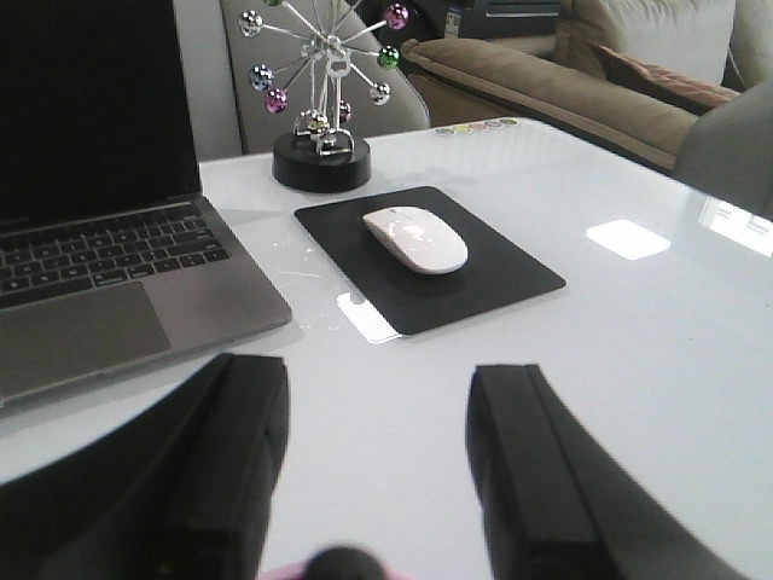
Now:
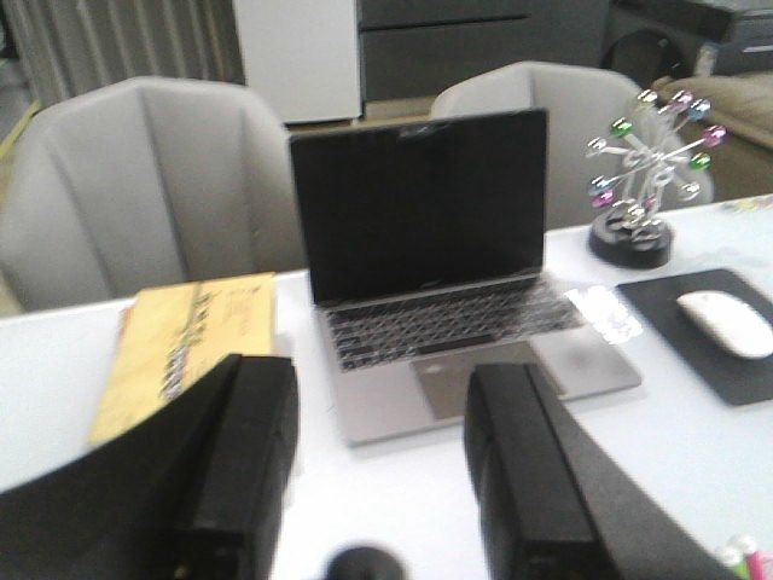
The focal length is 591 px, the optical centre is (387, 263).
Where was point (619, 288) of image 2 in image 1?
[297, 213]
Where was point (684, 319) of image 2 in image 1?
[366, 240]
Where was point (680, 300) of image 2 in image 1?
[366, 218]
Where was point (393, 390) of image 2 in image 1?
out of view
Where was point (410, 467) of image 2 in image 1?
out of view
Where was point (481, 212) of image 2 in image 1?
[80, 107]
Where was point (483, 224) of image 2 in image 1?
[89, 126]
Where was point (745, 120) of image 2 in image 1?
[482, 77]
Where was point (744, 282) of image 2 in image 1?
[449, 197]
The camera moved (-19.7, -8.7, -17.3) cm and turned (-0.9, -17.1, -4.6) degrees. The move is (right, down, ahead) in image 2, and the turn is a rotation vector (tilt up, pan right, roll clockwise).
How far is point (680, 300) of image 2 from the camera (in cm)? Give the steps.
Match in image 1: (366, 218)
Lens distortion: small
With the camera's turn undone = (366, 218) rotated by (0.9, 17.1, 4.6) degrees = (550, 213)
Parallax in x = 550 - 680 = -130 px
Pixels from centre = 550 - 387 = 163 px
Depth = (focal length × move right - pixels from centre × move ahead) / parallax = (591 × (-19.7) - 163 × (-17.3)) / (-130) = (-11642.7 - (-2819.9)) / (-130) = -8822.8 / (-130) = 67.9 cm
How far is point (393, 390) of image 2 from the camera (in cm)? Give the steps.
Match in image 1: out of view, so can't triangulate
Depth by eye ≈ 58.8 cm
